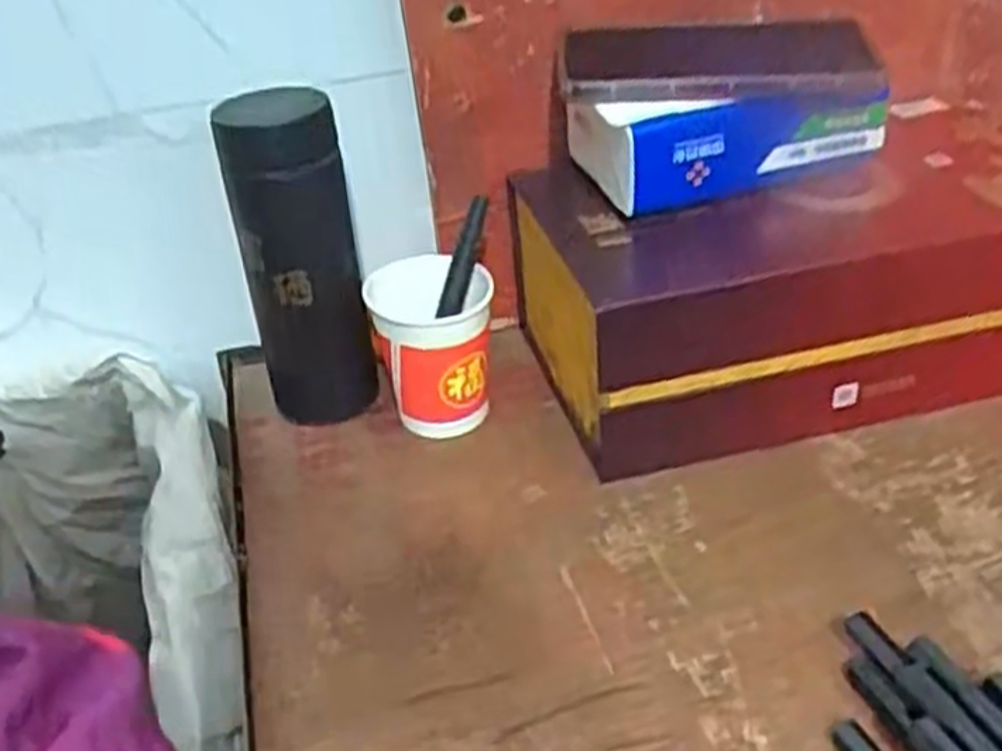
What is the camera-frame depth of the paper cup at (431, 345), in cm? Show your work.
Edges: (430, 253), (430, 438)
Real span parallel to the image plane ~ 10.6 cm
Apparent span = 438 - 253 = 185 px
Focal length ~ 1020 px
Depth = focal length * real span / apparent span = 1020 * 10.6 / 185 = 58.4 cm
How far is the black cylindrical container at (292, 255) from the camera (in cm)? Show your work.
Edges: (265, 89), (337, 423)
Real span parallel to the image plane ~ 19.2 cm
Apparent span = sqrt((337 - 265)**2 + (423 - 89)**2) = 342 px
Depth = focal length * real span / apparent span = 1020 * 19.2 / 342 = 57.3 cm
